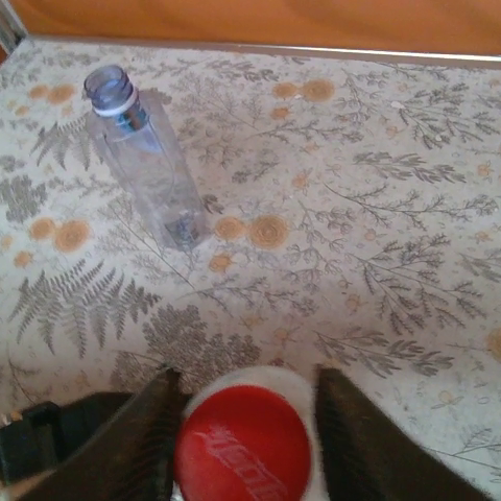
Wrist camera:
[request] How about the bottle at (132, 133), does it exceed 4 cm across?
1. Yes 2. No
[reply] 1
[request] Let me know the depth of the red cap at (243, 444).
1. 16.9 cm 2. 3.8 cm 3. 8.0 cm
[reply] 3
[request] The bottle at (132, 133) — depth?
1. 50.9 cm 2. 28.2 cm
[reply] 2
